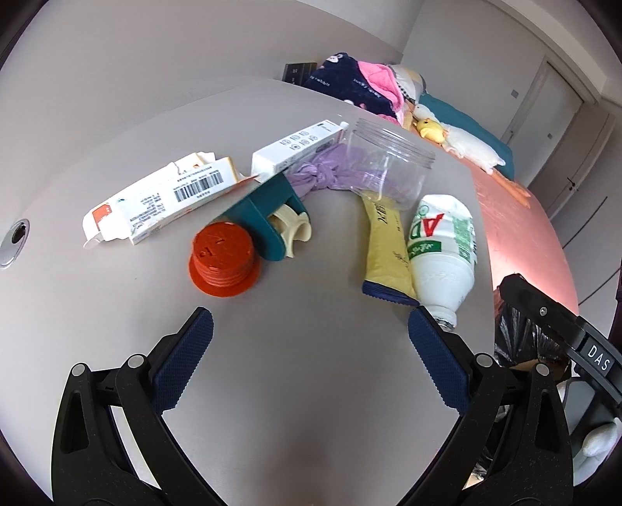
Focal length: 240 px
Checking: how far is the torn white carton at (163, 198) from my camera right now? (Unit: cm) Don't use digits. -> thirteen centimetres
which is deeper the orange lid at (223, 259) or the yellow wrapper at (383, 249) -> the yellow wrapper
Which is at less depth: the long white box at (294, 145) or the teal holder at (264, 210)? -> the teal holder
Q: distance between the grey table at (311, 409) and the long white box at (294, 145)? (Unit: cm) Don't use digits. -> twenty-two centimetres
